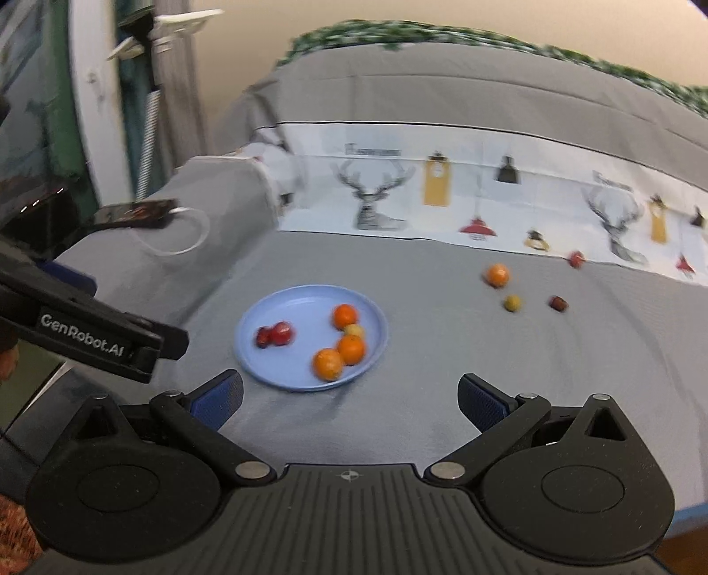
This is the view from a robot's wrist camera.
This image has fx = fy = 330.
From the viewpoint of this photo, the dark red fruit seen at 559,303 is 468 mm away.
Taking depth into account, the spot at pixel 232,405 and the dark red fruit seen at 559,303 are 523 mm apart.
The actual distance between the spot at pixel 563,318 and the yellow fruit seen at 512,303 is close to 95 mm.
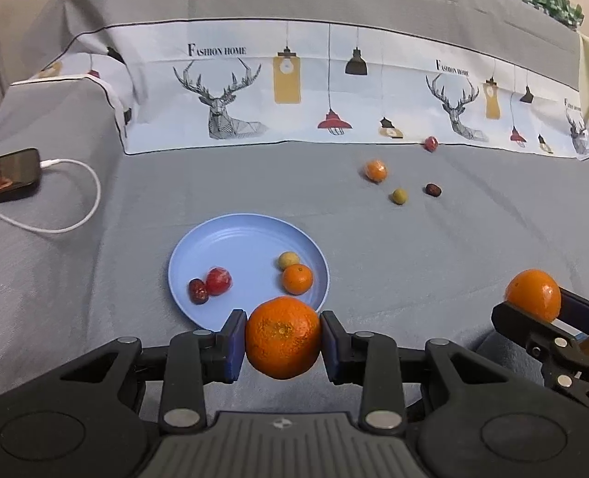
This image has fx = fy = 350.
From the viewpoint of this photo, the blue plate seen at 221,234 is 469 mm away.
Taking depth into account, the blue plate seen at 221,234 and the spot at pixel 340,163 are 296 mm apart.
The actual distance between the spot at pixel 348,49 and the grey bedspread seen at 457,250 is close to 515 mm.
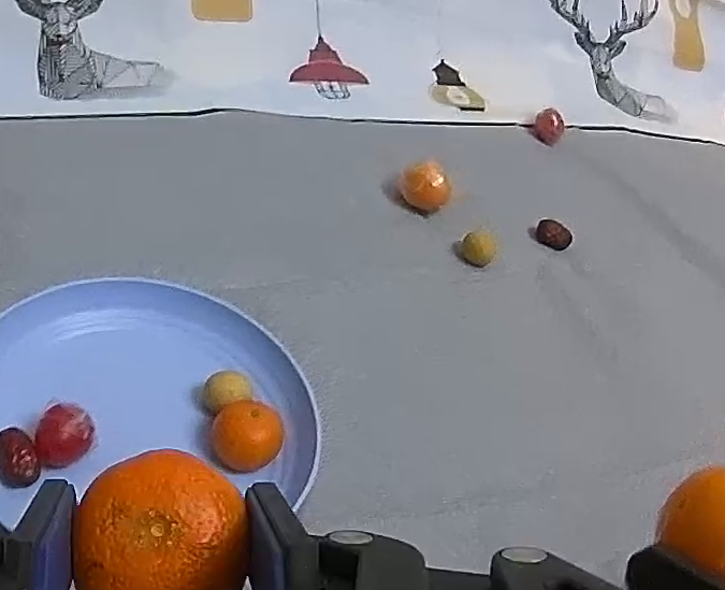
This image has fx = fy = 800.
From the viewpoint of this photo, the spot at pixel 91,68 is 661 mm away.
Taking depth into account, the smooth blue plate seen at 71,342 and the spot at pixel 242,470 are 127 mm apart.
The actual distance between the spot at pixel 144,408 and the spot at pixel 453,52 is close to 563 mm.
